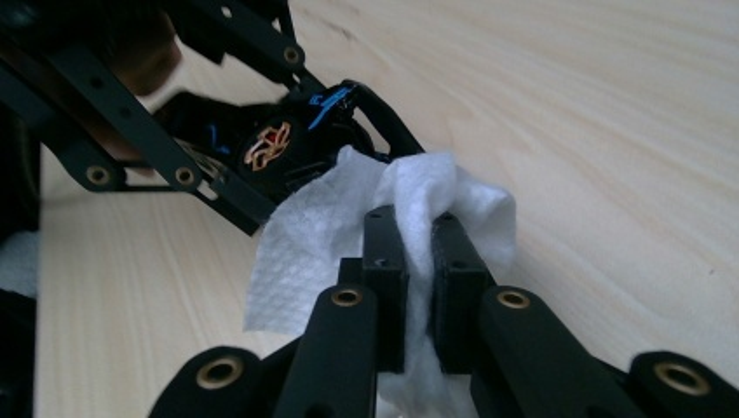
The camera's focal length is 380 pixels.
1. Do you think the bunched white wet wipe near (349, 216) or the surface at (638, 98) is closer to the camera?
The bunched white wet wipe near (349, 216).
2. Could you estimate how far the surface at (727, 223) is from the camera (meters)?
0.135 m.
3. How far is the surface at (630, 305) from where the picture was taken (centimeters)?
12.9 cm.
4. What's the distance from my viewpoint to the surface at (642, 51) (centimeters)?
19.6 cm.
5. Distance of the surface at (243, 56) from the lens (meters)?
0.134 m.
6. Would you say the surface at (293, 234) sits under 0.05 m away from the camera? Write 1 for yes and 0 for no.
0
